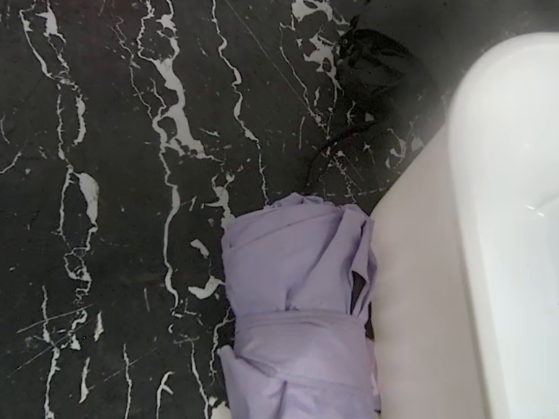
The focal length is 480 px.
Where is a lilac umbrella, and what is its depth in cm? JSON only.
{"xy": [299, 363], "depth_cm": 19.9}
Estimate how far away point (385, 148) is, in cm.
29.8
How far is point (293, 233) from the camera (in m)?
0.212
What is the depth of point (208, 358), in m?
0.242
